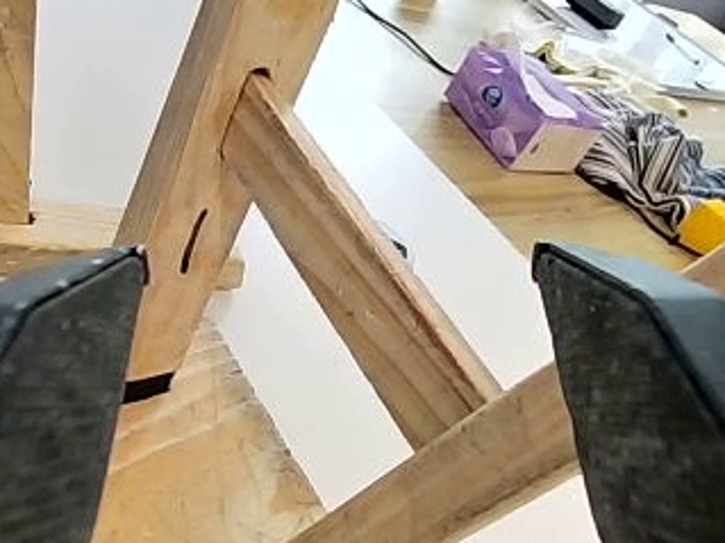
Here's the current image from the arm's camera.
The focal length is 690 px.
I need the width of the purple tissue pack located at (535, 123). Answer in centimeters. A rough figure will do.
15 cm
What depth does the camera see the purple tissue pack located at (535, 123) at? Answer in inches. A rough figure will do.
24 in
